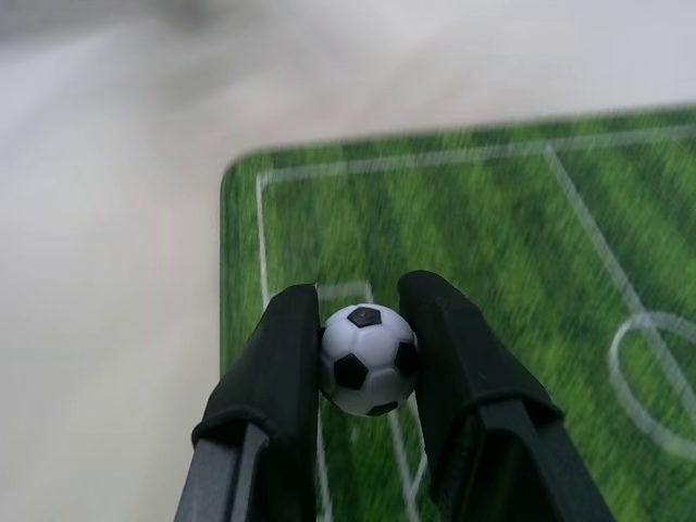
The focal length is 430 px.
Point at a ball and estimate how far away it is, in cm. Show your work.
Pixel: (368, 361)
Opposite edges: (369, 303), (369, 415)
Size in pixels = 415 - 303 = 112 px
Actual size ~ 2.1 cm
Depth = focal length * actual size / size in pixels = 430 * 2.1 / 112 = 8.1 cm
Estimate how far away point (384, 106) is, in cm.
18.3
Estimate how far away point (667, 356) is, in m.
0.119
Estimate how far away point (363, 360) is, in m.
0.079
